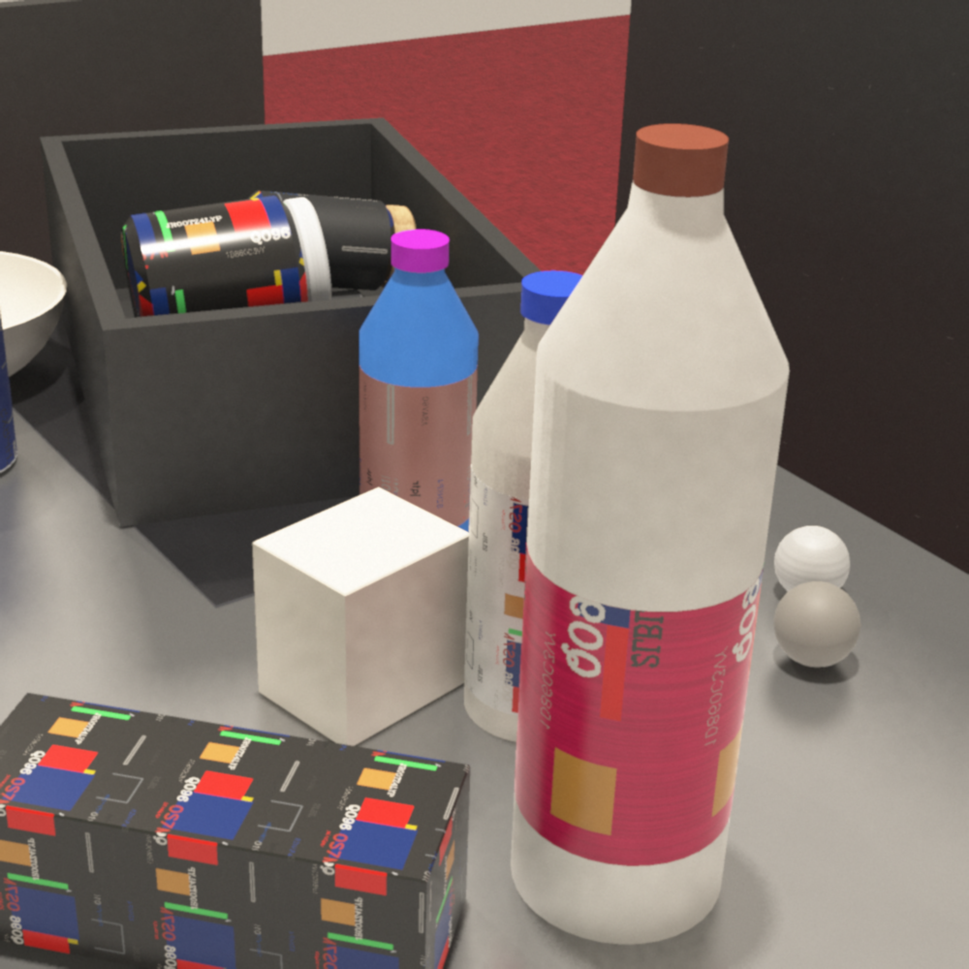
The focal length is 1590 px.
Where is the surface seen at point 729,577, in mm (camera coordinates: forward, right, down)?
(559, 86, 32)

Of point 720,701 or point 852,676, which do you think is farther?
point 852,676

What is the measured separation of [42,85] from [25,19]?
0.188 feet

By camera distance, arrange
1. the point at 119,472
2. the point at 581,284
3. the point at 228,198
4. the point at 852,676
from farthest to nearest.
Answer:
1. the point at 228,198
2. the point at 119,472
3. the point at 852,676
4. the point at 581,284

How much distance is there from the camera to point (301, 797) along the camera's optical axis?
595 millimetres

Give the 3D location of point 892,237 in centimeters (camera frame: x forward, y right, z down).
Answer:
(125.6, 32.2, -19.4)

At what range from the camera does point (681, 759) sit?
23.21 inches

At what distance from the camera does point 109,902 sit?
1.956ft

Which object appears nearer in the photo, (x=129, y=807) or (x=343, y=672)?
(x=129, y=807)

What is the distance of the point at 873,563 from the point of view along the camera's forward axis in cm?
89.9

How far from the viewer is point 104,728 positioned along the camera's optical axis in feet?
2.064

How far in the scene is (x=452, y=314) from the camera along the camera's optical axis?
83.6 cm

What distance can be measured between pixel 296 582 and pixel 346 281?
405 mm

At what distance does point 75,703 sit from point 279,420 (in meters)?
0.296

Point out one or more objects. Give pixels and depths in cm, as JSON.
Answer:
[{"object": "box", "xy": [360, 614], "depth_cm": 70.5}, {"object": "ball", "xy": [811, 558], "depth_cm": 83.8}]

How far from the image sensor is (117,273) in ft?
3.990

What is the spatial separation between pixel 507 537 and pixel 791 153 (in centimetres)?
74.1

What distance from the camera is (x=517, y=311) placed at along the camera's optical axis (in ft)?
3.032
